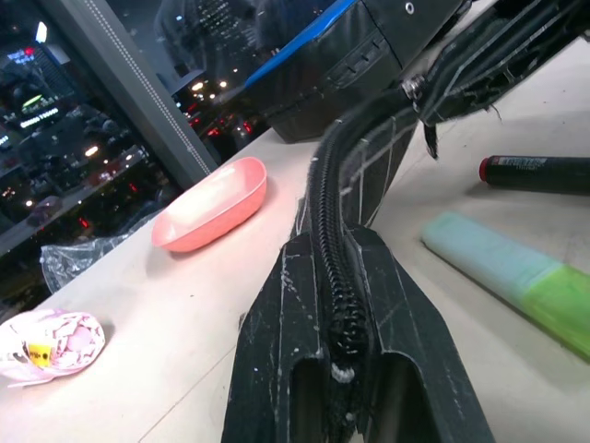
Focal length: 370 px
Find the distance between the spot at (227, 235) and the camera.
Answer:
39.2 cm
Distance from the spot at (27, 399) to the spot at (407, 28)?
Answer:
55.9 cm
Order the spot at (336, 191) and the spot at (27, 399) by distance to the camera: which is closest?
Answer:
The spot at (336, 191)
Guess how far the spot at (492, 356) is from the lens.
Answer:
14.4 cm
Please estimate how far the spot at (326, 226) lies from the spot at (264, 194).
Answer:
33.2 cm
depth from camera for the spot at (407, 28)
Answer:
45.2 cm
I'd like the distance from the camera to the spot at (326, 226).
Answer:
8.1 cm
